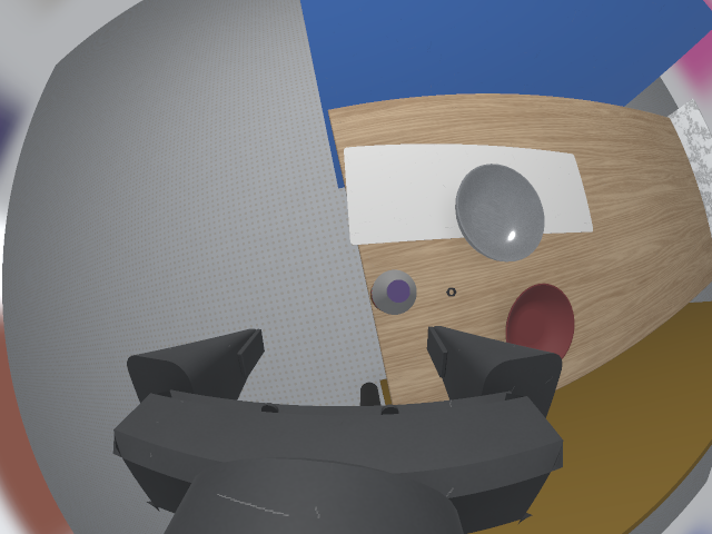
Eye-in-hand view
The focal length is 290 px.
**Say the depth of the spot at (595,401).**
50.9 cm, roughly.

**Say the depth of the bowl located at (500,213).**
52.6 cm, roughly.

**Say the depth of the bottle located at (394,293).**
36.7 cm, roughly.

